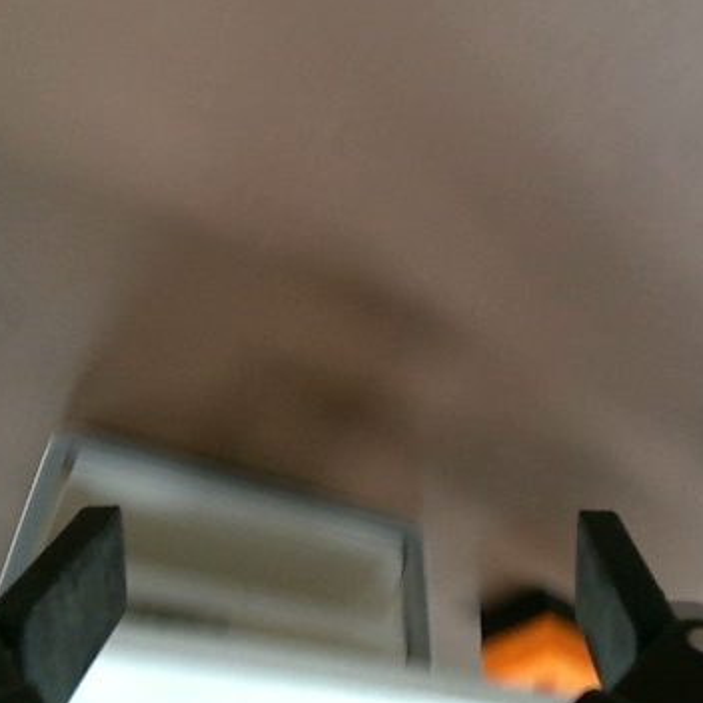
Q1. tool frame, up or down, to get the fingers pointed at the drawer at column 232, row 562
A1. Down.

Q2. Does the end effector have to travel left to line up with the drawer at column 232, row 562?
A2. Yes.

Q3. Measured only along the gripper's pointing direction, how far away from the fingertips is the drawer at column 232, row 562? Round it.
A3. Around 39 cm.

